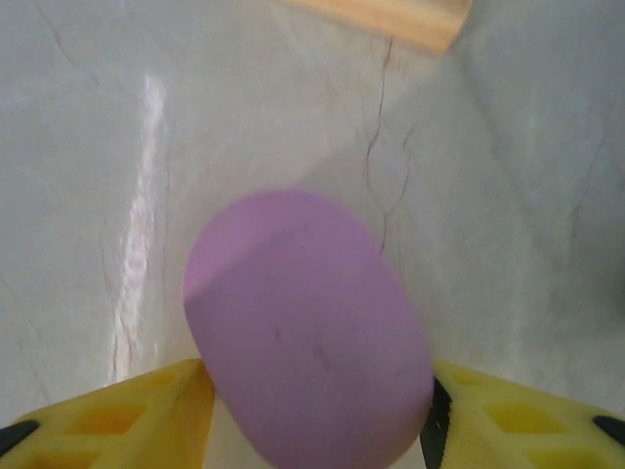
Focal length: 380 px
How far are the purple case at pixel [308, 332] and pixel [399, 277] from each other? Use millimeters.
Roughly 36 millimeters
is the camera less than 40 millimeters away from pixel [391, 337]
No
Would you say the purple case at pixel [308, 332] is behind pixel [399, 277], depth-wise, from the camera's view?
No
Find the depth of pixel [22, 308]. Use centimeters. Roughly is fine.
Roughly 10 centimeters
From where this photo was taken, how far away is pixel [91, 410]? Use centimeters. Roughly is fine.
Roughly 7 centimeters
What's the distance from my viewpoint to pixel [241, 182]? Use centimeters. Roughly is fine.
Roughly 10 centimeters
